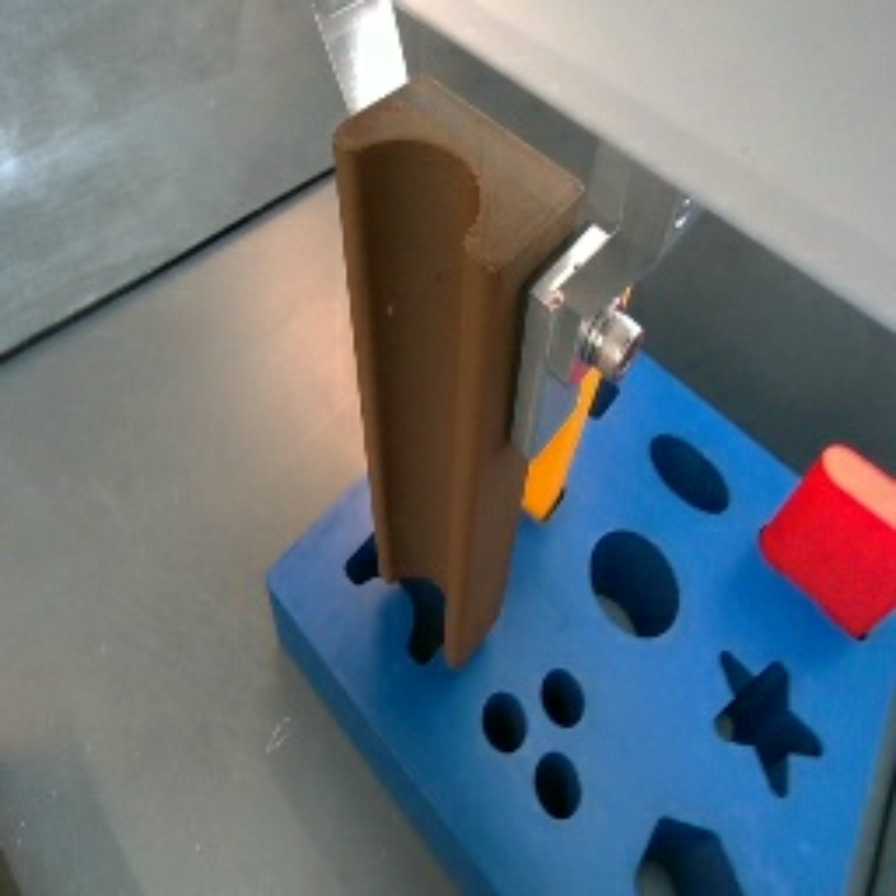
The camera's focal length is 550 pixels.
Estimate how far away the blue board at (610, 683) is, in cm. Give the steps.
True size ≈ 18.9 cm
Edge pixels: (419, 824), (769, 568)
Size in the image = √((769 - 419)² + (824 - 568)²) = 434 px
Distance = focal length · true size / size in the image = 550 · 18.9 / 434 = 24.0 cm
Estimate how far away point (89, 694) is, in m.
0.26
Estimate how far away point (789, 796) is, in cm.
21.5
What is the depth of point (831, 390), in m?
0.33
